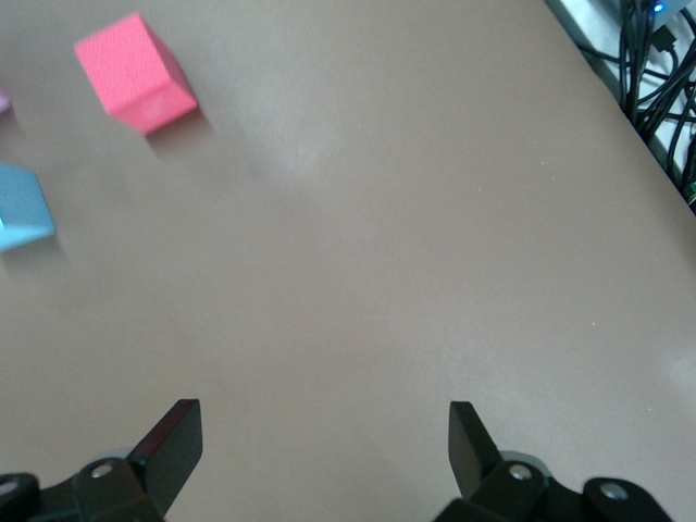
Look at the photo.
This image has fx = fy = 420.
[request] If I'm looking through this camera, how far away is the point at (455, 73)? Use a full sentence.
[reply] From the lens, the point at (455, 73) is about 39.4 cm away.
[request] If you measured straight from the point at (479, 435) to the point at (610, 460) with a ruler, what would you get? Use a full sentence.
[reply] The segment joining the point at (479, 435) and the point at (610, 460) has a length of 38.3 cm.
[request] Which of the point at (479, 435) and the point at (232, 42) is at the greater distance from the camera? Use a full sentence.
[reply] Of the point at (479, 435) and the point at (232, 42), the one farther from the camera is the point at (232, 42).
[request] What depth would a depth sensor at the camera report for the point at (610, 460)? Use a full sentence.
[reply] From the viewpoint of this photo, the point at (610, 460) is 40.8 cm away.
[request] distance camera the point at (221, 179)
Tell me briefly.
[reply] The point at (221, 179) sits 40.1 cm from the camera.
